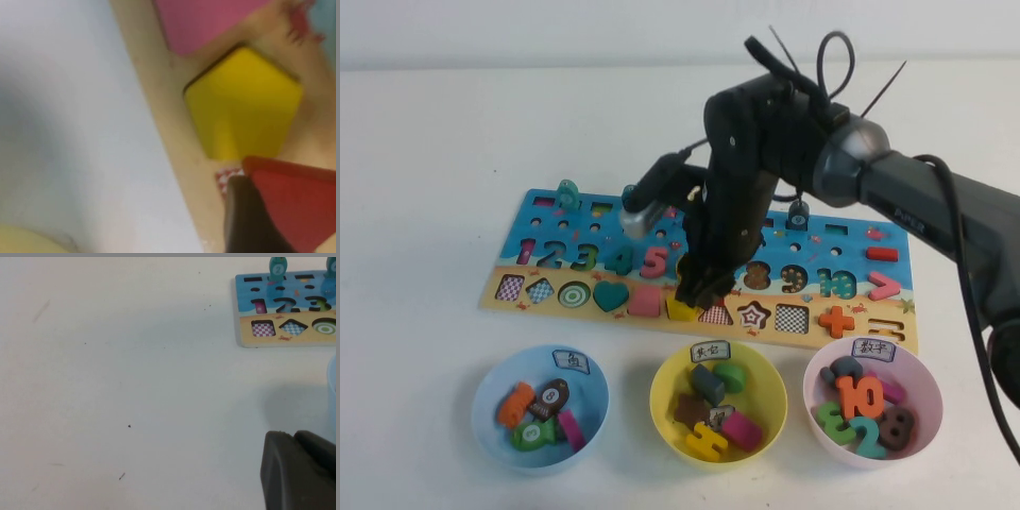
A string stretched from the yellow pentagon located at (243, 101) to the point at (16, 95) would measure 83 millimeters.
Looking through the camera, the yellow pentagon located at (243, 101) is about 141 millimeters away.
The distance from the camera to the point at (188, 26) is 134 millimeters.
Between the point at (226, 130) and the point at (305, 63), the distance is 36 millimeters.
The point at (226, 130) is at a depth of 143 millimeters.
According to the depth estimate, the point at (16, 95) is 152 millimeters from the camera.
